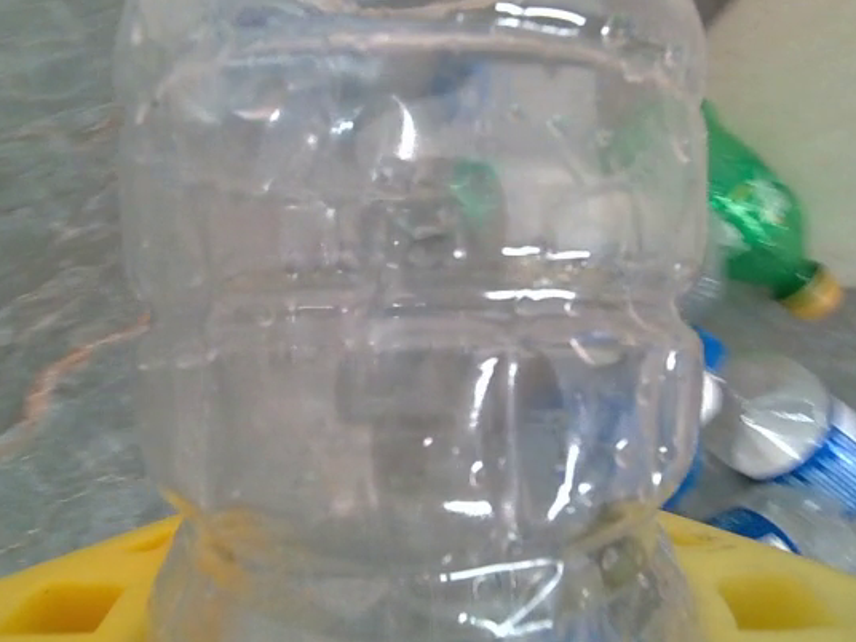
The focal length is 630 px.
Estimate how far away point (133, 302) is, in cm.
24.4
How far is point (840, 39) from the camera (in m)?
0.325
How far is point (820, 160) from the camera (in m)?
0.351
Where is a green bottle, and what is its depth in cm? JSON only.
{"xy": [756, 206], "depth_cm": 33.4}
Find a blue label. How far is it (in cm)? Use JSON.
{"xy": [738, 518], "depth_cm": 26.9}
